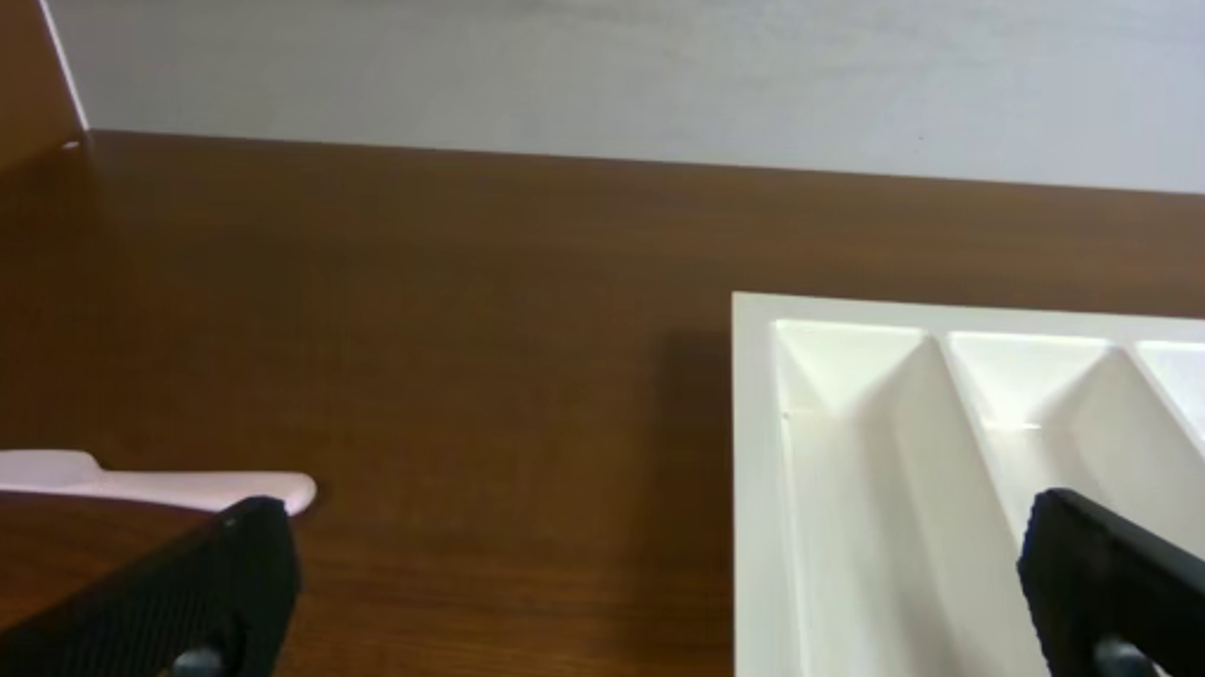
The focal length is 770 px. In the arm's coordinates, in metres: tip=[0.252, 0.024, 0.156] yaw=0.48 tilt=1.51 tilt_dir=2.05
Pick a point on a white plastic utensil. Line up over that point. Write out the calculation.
White plastic utensil: pixel (39, 472)
Where the gripper would land: below the picture
Offset right in the picture ≈ -0.259 m
Offset up in the picture ≈ 0.167 m
Picture right, in the arm's axes = (cos(yaw), sin(yaw)) = (cos(0.48), sin(0.48)) = (0.887, 0.462)
Picture up, in the arm's axes = (-sin(yaw), cos(yaw)) = (-0.462, 0.887)
Move = offset right × picture right + offset up × picture up = -0.259 × (0.887, 0.462) + 0.167 × (-0.462, 0.887) = (-0.307, 0.028) m
New position = tip + move = (0.252, 0.024) + (-0.307, 0.028) = (-0.055, 0.052) m
Distance to move = √((-0.307)² + 0.028²) = 0.308 m
Lined up already (within 0.02 m)? 0.308 ≥ 0.02, so no
